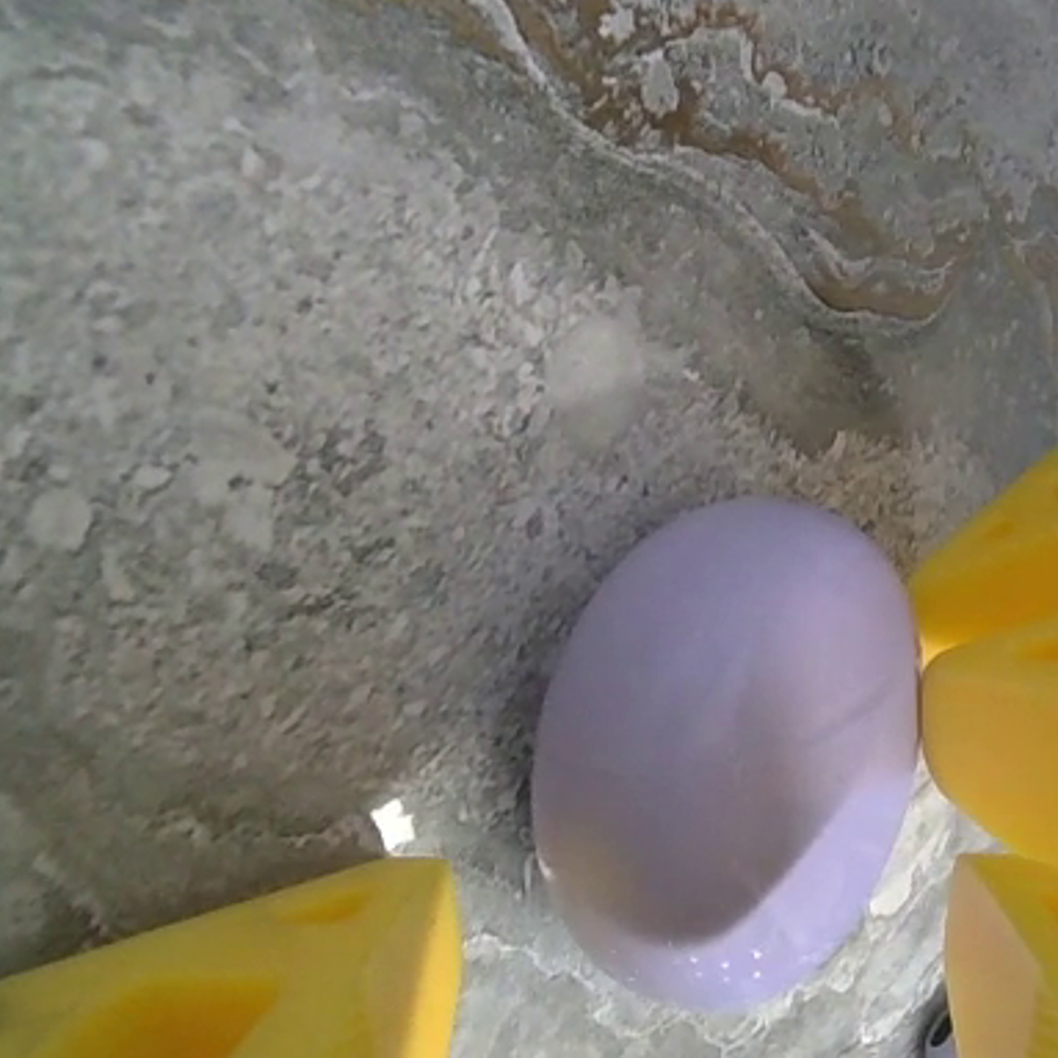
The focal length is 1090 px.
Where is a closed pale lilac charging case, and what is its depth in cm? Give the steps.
Location: (727, 738)
Endpoints: (723, 501), (723, 1009)
Size in the image = 1009 - 501 = 508 px
Actual size ≈ 4.8 cm
Depth = focal length × actual size / size in the image = 1090 × 4.8 / 508 = 10.3 cm
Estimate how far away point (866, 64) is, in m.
0.126
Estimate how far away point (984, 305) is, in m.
0.152
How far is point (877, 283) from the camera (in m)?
0.133
